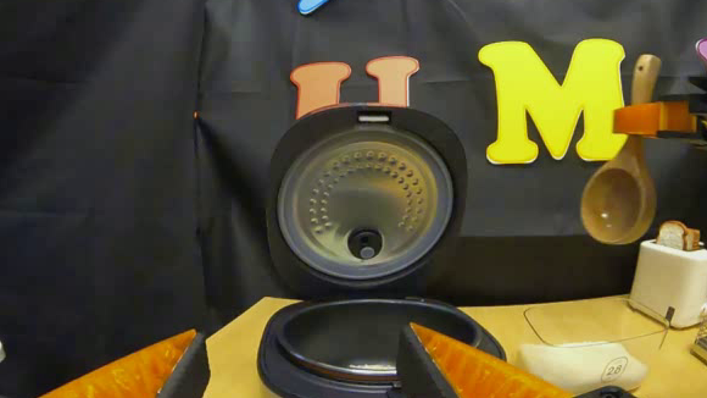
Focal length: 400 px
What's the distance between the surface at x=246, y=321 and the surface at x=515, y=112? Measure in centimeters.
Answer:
About 72.1 cm.
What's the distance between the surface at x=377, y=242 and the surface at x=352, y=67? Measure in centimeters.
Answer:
About 59.9 cm.
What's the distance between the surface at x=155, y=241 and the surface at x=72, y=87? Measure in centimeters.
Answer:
About 48.1 cm.
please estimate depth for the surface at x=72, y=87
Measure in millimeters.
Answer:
About 674 mm.
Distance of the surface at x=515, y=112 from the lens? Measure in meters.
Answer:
About 0.730 m.
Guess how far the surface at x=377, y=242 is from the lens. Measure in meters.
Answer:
About 0.435 m.
